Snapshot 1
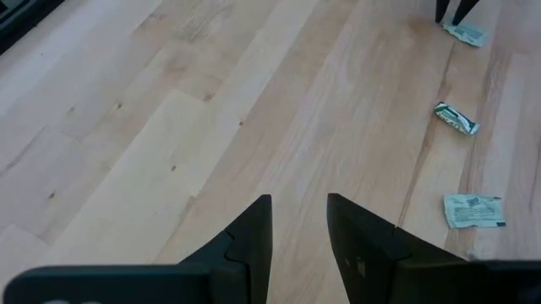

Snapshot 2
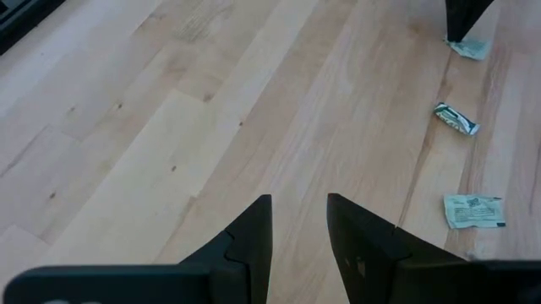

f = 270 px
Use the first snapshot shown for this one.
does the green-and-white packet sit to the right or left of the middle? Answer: Right
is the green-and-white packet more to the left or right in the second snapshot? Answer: Right
